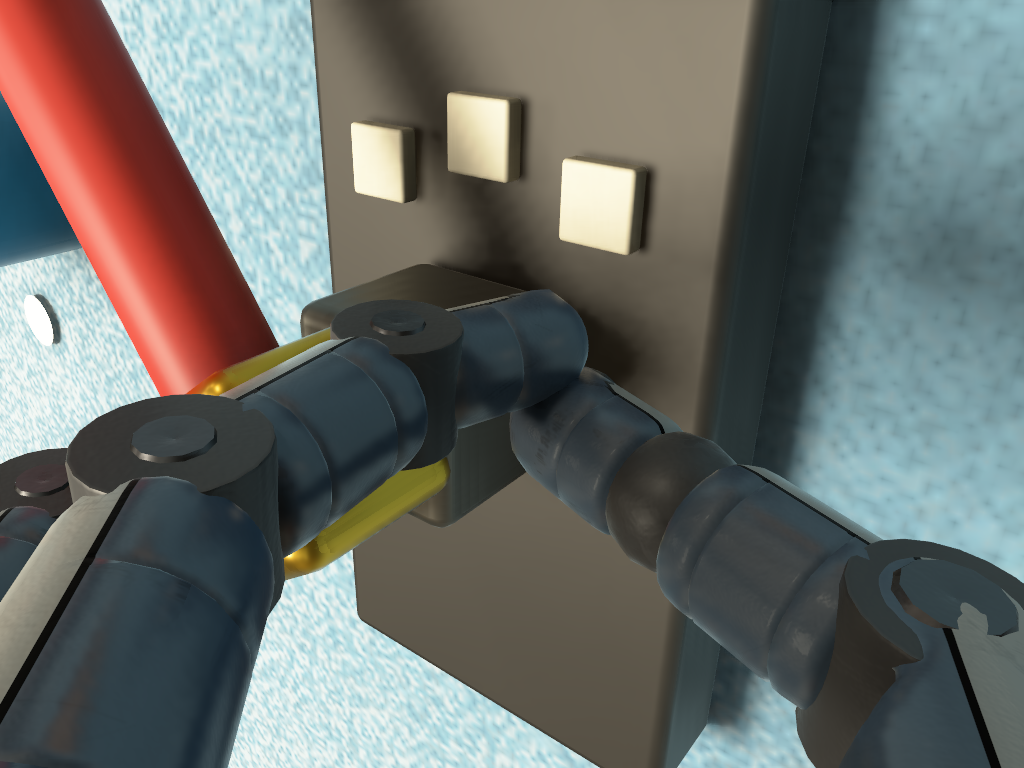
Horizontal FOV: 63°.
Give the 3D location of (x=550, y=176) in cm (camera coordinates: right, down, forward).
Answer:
(0.8, -4.1, 16.7)

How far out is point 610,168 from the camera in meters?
0.15

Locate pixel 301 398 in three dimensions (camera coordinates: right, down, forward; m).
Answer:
(-0.021, 0.001, 0.085)

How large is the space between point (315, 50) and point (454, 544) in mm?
128

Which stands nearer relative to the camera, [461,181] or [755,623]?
[755,623]

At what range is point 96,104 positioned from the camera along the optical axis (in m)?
0.14

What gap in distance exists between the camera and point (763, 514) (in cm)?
9.1

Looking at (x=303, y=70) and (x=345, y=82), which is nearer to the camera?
(x=345, y=82)

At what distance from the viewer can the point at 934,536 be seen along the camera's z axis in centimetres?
17.9

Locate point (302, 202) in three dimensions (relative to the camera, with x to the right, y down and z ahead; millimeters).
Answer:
(-66, -58, 267)

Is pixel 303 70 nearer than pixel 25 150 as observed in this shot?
Yes

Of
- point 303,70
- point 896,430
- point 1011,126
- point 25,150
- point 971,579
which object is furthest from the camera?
point 25,150

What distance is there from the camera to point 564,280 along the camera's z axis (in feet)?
0.57

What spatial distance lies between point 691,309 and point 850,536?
2.98 inches

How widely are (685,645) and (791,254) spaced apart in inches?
3.59

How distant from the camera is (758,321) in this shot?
0.560ft

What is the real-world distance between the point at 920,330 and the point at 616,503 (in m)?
0.10

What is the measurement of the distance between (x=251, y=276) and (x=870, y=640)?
0.26 metres

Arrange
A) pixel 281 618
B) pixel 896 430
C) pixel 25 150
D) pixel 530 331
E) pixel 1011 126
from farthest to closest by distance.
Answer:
pixel 281 618
pixel 25 150
pixel 896 430
pixel 1011 126
pixel 530 331

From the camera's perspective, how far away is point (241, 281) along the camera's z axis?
0.15 meters

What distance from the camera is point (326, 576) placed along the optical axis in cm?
33.8

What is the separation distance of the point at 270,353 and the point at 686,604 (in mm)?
79

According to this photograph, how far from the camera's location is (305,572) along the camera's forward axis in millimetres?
134
